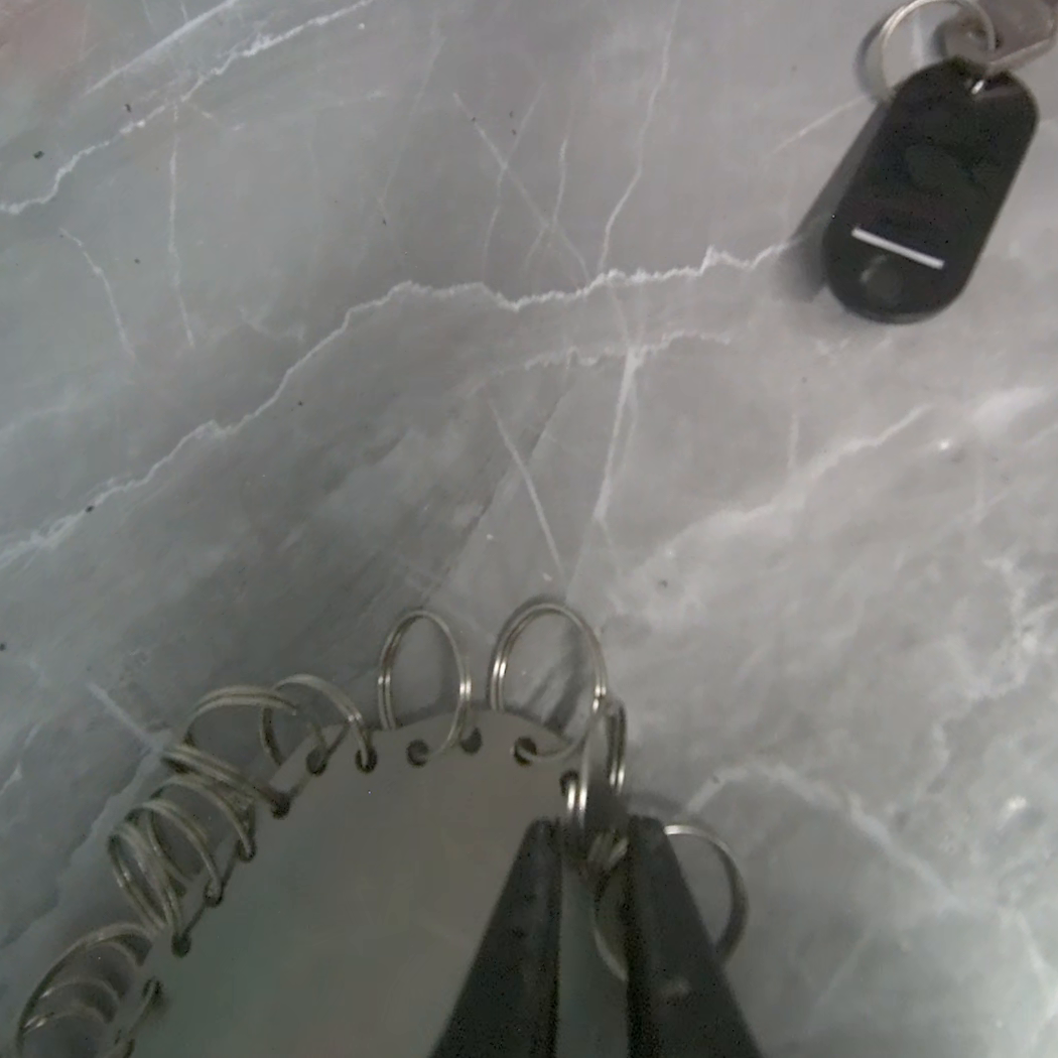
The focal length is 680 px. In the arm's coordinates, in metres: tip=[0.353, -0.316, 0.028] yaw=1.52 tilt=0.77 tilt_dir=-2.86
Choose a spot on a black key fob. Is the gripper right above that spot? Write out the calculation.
Black key fob: at (923, 186)
Spot straight below the gripper: (590, 864)
Offset right in the picture ≈ 0.053 m
Offset up in the picture ≈ 0.092 m
Picture right, in the arm's axes = (cos(yaw), sin(yaw)) = (cos(1.52), sin(1.52)) = (0.051, 0.999)
Picture up, in the arm's axes = (-sin(yaw), cos(yaw)) = (-0.999, 0.051)
Move = offset right × picture right + offset up × picture up = 0.053 × (0.051, 0.999) + 0.092 × (-0.999, 0.051) = (-0.089, 0.058) m
New position = tip + move = (0.353, -0.316) + (-0.089, 0.058) = (0.264, -0.258) m
Distance to move = √((-0.089)² + 0.058²) = 0.106 m
Lined up (within 0.02 m)? 0.106 ≥ 0.02, so no
